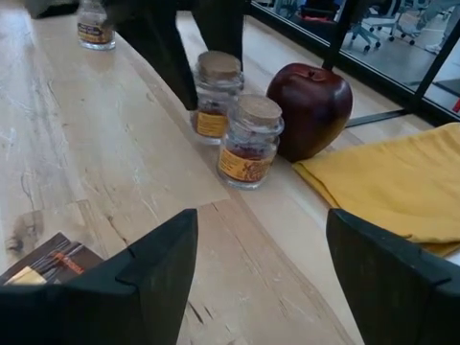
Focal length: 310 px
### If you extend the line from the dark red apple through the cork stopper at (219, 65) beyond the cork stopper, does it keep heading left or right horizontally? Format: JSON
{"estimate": "left"}

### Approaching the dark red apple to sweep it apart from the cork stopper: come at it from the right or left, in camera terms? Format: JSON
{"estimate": "left"}

